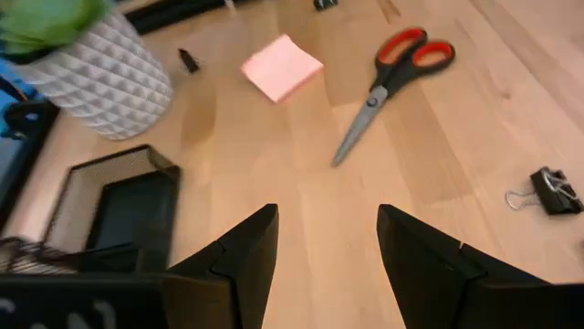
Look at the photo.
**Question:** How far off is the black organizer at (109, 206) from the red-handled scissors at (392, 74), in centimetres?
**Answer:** 34.4

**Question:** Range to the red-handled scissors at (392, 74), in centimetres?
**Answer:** 31.0

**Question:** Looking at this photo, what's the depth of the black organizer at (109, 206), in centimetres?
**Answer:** 33.1

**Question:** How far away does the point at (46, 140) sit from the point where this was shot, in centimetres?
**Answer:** 44.2

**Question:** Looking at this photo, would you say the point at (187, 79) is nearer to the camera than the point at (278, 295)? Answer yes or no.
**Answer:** no

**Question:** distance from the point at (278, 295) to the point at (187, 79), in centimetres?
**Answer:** 32.6

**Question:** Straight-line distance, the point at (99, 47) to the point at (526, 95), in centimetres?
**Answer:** 42.0

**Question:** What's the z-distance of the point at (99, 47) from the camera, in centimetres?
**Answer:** 30.5

